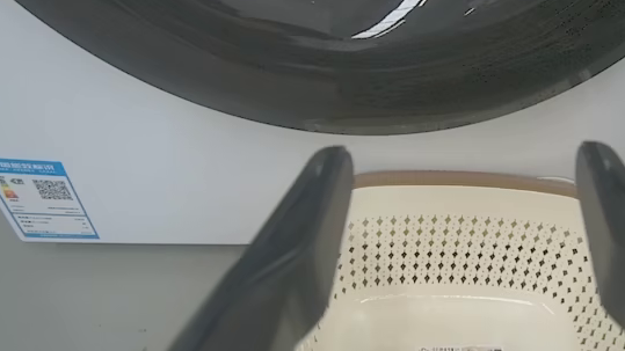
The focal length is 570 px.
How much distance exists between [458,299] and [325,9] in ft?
1.126

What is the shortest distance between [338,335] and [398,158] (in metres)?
0.183

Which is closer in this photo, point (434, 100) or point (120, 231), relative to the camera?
point (434, 100)

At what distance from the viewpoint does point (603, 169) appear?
83 mm

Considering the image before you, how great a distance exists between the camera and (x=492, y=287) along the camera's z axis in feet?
1.869

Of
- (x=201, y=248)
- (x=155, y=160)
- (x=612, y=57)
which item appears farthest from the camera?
(x=201, y=248)

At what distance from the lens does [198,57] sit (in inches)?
15.30

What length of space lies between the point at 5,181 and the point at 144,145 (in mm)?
138

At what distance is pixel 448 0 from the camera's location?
0.346m

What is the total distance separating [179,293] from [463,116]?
35.4 cm

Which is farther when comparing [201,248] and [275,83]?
[201,248]

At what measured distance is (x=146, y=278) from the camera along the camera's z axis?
62.6 cm

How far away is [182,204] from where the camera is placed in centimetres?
56.7

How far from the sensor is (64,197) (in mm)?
572

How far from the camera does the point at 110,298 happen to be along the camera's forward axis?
613mm

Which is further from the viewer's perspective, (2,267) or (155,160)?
(2,267)

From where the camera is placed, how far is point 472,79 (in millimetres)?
362

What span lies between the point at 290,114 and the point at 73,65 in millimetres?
164

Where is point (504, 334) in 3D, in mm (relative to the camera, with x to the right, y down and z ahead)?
(187, 159, 546)

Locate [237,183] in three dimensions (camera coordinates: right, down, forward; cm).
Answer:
(-6.3, 0.7, 53.8)

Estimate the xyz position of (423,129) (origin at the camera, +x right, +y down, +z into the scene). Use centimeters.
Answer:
(7.9, -3.2, 40.4)

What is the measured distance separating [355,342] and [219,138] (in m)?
0.230

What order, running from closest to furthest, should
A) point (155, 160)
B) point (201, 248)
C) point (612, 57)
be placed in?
point (612, 57)
point (155, 160)
point (201, 248)
